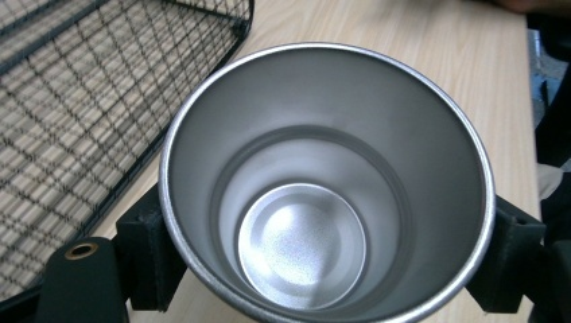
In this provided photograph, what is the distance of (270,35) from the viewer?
294mm

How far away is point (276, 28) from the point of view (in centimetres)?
30.0

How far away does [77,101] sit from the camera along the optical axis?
23.3cm

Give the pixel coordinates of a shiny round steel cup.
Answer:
(323, 195)

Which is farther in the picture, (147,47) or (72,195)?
(147,47)

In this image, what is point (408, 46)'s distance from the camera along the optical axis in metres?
0.293

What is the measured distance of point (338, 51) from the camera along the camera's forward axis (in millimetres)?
78

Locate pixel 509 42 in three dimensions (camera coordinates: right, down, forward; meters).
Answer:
(0.237, -0.125, 0.304)

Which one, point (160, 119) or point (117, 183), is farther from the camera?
point (160, 119)

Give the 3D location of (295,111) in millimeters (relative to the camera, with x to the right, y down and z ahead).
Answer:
(4, -16, 92)

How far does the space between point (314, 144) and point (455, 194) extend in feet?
0.156

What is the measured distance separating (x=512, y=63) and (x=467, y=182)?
11.92 inches

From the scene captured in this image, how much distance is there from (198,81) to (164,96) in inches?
1.22

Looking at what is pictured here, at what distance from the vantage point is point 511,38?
30.8 cm

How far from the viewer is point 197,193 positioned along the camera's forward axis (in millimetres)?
76

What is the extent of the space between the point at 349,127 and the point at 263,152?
0.030 m

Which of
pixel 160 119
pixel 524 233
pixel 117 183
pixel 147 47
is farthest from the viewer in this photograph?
pixel 147 47

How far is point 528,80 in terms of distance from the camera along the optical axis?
27.3 cm
